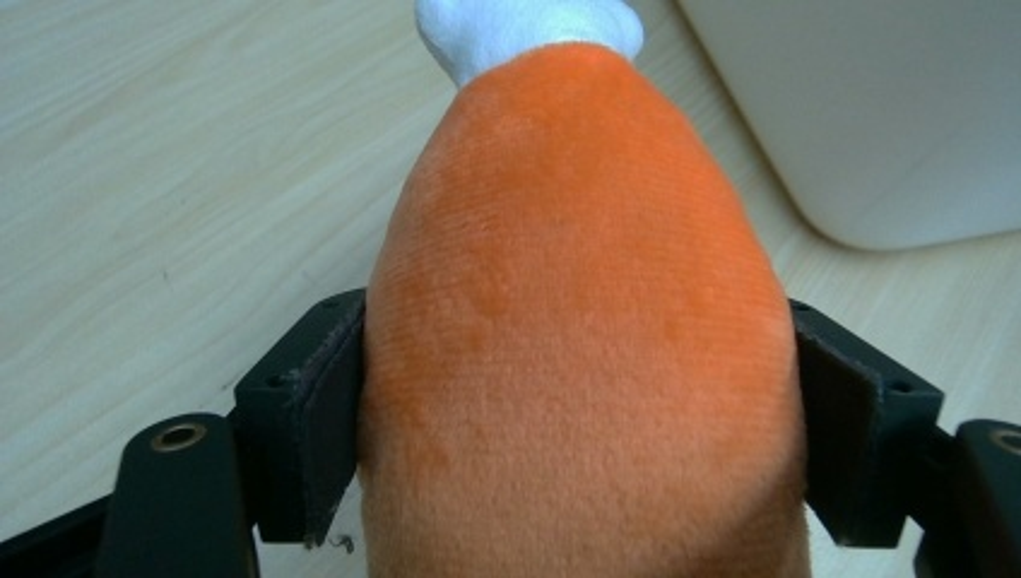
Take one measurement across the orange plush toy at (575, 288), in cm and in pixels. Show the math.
True size ~ 6.1 cm
Edge pixels: (369, 288), (778, 288)
Size in pixels = 778 - 369 = 409 px
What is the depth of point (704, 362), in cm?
6.5
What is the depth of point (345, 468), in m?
0.076
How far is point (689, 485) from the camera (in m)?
0.061
